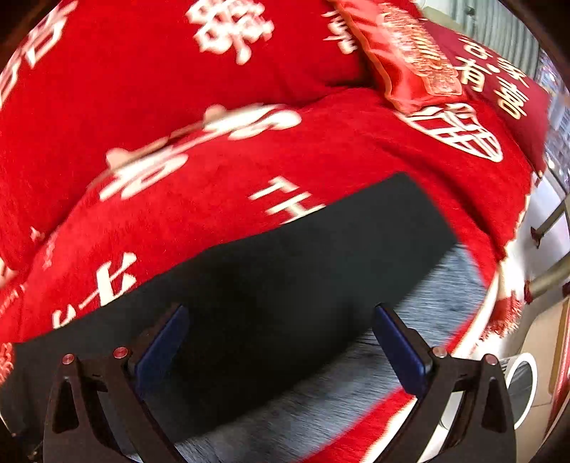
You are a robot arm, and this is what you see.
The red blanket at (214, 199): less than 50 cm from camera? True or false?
true
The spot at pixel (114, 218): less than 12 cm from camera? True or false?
false
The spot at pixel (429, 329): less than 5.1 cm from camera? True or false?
false
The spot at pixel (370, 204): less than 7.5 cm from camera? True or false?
false
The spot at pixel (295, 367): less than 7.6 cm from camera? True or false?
false
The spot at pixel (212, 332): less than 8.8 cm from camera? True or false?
false
